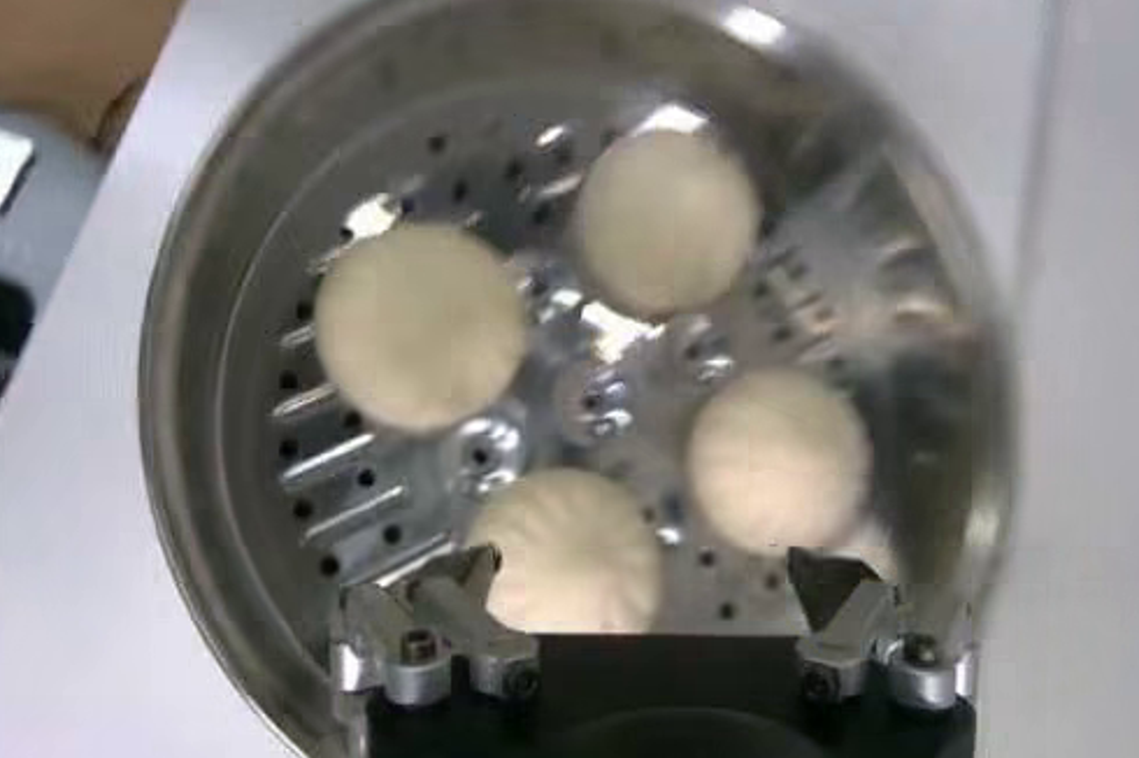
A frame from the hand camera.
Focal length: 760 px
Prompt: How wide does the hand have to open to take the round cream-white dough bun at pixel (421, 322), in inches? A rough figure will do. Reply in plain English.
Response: Measured across, the round cream-white dough bun at pixel (421, 322) comes to 3 inches.

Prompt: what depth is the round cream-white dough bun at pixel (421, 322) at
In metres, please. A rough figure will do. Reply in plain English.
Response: Looking through the camera, the round cream-white dough bun at pixel (421, 322) is about 0.26 metres away.

